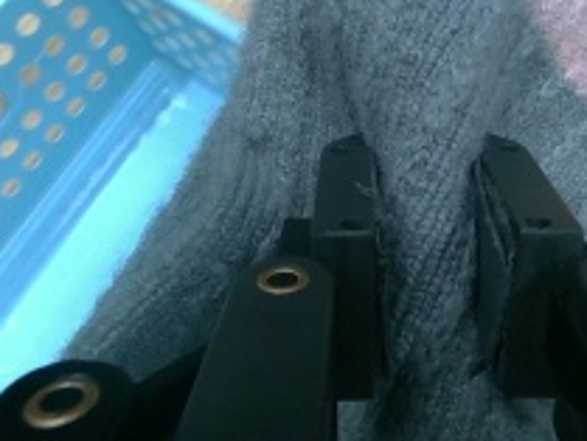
Which is closer: the spot at pixel (108, 200), the spot at pixel (445, 360)? -> The spot at pixel (445, 360).
What's the range from the camera to the spot at pixel (141, 164)? Give it in meters. Roughly is fine. -> Looks like 0.30 m.
depth from camera for the spot at pixel (363, 383)
Give it in meters. Roughly is fine. -> That's 0.09 m.
